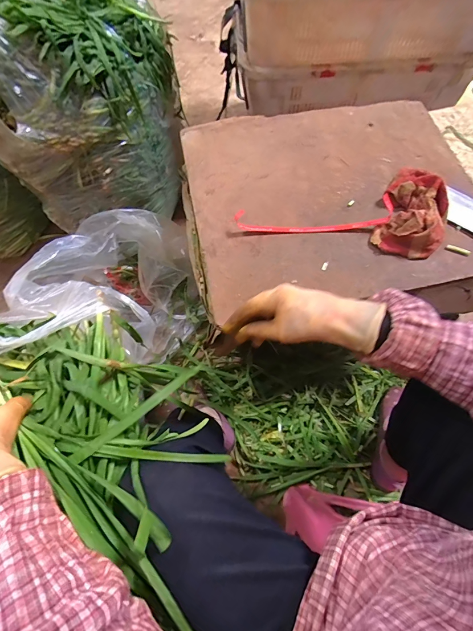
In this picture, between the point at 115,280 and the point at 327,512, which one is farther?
the point at 115,280

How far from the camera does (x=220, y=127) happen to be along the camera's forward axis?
0.680 m

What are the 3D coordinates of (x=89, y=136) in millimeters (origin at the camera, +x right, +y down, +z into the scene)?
(-286, -349, 612)

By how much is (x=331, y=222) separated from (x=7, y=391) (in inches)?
22.03

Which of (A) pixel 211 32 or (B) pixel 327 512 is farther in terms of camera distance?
(A) pixel 211 32

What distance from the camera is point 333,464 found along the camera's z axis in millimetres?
741

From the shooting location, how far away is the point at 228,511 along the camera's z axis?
1.192ft

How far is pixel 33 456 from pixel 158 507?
160 millimetres

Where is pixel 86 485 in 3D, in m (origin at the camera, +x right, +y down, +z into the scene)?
(-0.168, 0.191, 0.362)

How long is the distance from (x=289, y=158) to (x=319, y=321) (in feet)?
1.368

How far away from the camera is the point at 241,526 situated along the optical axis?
36.3 centimetres

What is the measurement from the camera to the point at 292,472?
741 mm

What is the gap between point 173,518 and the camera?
33.4 centimetres

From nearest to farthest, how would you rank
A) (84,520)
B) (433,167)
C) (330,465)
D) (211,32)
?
(84,520)
(433,167)
(330,465)
(211,32)

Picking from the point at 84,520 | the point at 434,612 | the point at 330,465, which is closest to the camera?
the point at 434,612

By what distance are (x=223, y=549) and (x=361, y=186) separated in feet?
2.003

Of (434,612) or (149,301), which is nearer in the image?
(434,612)

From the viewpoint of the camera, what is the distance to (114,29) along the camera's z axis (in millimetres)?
608

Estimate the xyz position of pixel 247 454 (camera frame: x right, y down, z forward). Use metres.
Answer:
(0.026, 0.335, 0.771)

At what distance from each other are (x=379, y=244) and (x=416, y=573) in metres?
0.443

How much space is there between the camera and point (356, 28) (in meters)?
0.707

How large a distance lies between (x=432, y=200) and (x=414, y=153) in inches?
6.31

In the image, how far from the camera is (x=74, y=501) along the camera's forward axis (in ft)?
1.164
